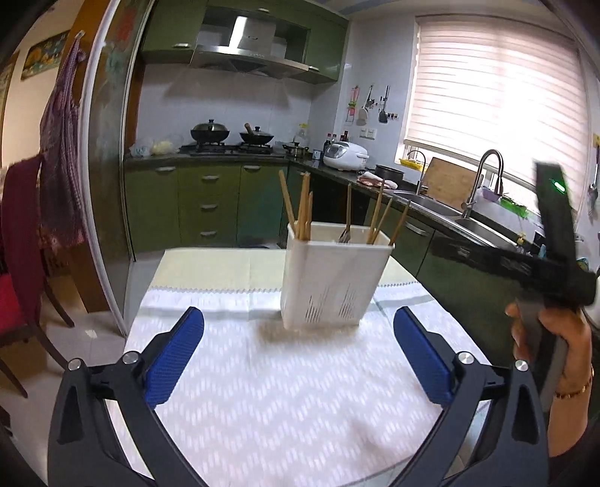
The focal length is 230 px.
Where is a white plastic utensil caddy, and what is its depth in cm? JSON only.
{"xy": [330, 280], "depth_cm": 30.0}
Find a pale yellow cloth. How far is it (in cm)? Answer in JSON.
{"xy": [217, 269], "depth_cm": 45.6}
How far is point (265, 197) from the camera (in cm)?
184.0
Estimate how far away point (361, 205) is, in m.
1.201
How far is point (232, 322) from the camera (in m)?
0.337
